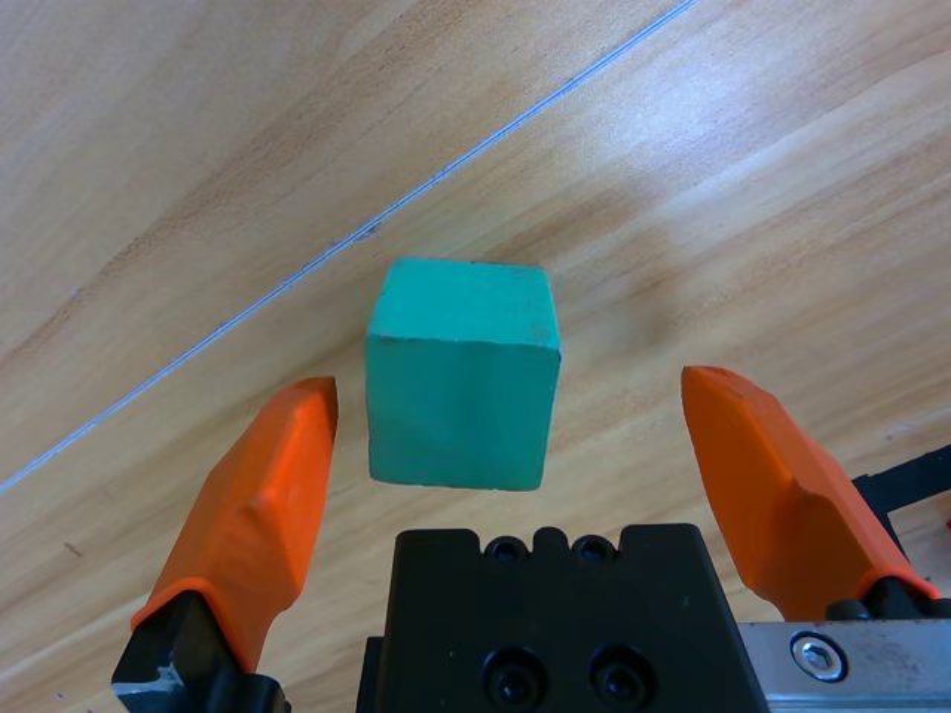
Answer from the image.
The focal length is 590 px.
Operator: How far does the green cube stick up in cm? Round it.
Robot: Approx. 4 cm
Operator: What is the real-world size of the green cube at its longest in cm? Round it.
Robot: Approx. 6 cm
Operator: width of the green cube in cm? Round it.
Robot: Approx. 4 cm
